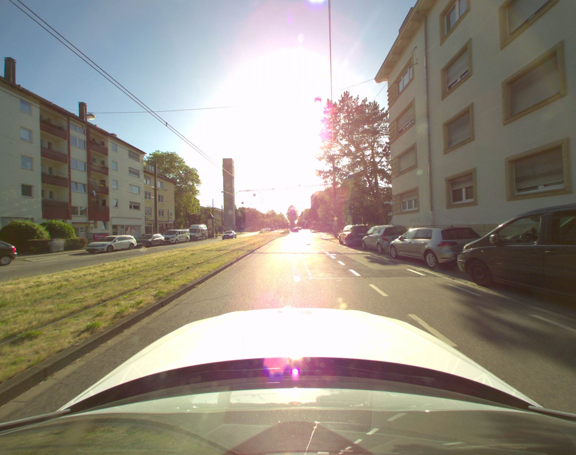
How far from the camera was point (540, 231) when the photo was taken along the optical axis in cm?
410

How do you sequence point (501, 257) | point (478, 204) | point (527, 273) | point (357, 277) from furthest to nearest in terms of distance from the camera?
point (478, 204)
point (357, 277)
point (501, 257)
point (527, 273)

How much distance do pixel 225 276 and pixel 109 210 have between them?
1331 inches

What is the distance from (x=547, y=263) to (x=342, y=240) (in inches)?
621

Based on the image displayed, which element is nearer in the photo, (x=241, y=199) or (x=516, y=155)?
(x=516, y=155)

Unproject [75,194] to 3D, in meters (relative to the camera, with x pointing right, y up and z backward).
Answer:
(-26.23, 3.80, -26.11)

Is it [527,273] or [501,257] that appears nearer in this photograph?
[527,273]

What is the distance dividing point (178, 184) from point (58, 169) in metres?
29.5

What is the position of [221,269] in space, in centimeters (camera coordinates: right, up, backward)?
(-258, -153, -781)

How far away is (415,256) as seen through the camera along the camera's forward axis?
8506 mm

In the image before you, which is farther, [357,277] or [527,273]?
[357,277]

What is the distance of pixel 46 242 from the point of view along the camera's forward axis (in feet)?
60.5

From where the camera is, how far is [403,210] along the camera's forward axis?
17798 mm

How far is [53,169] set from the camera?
24897 mm

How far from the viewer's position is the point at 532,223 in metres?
4.25

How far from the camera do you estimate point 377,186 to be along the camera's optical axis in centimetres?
3022

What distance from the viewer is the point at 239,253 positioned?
12.1m

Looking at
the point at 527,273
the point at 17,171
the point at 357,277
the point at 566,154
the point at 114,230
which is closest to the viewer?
the point at 527,273

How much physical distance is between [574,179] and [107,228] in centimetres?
4209

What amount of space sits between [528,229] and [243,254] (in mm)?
10671

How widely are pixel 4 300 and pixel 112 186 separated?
3472 centimetres

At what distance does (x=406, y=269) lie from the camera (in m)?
7.51

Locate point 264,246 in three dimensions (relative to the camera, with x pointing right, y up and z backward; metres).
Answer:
(-2.42, -1.71, -18.93)
